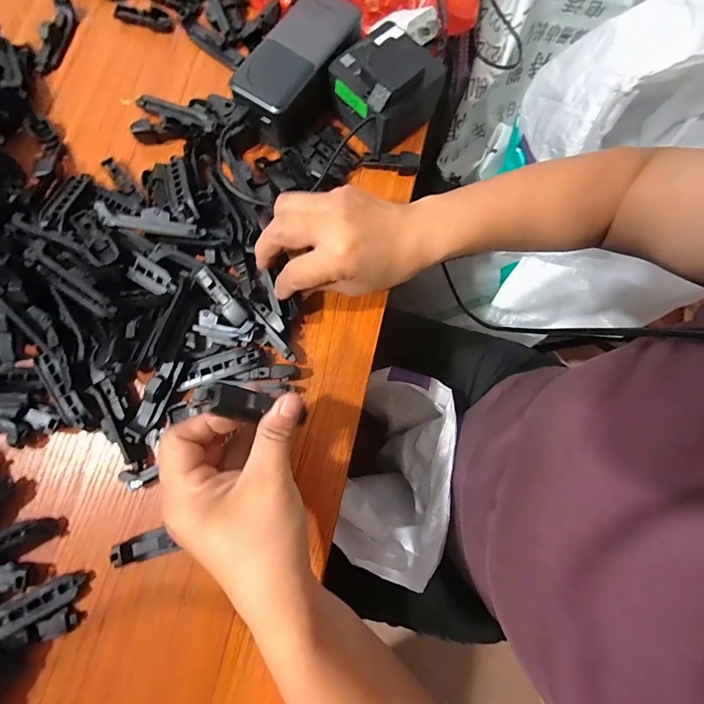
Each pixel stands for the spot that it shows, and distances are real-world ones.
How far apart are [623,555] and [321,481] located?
0.605ft

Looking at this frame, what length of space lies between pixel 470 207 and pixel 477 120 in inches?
14.95

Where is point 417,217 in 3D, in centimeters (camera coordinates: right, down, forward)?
(4.7, -9.5, 26.2)

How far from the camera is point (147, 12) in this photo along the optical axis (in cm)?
35.7

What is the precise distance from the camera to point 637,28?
1.047 ft

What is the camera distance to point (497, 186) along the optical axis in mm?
274

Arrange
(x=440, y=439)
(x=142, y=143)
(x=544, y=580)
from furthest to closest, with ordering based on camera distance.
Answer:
(x=440, y=439), (x=142, y=143), (x=544, y=580)

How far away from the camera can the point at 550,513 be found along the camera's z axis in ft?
0.685

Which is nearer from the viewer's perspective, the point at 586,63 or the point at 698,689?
the point at 698,689

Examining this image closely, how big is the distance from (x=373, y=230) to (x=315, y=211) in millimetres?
40

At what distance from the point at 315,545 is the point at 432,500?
161 mm

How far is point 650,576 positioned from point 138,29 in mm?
565

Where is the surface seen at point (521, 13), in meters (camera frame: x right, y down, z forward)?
(0.201, -0.398, 0.441)

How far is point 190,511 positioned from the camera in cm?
17.3

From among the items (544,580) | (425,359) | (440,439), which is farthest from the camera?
(425,359)

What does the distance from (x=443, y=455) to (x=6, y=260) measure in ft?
1.307

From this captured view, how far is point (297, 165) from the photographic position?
0.308m

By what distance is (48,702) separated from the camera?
24.0cm

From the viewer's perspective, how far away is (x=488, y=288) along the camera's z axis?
69.7cm

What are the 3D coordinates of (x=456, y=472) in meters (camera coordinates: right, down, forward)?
(0.108, 0.126, 0.376)

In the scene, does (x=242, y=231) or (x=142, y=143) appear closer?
(x=242, y=231)

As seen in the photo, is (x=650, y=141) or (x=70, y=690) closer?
(x=70, y=690)

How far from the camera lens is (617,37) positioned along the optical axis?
1.081 ft
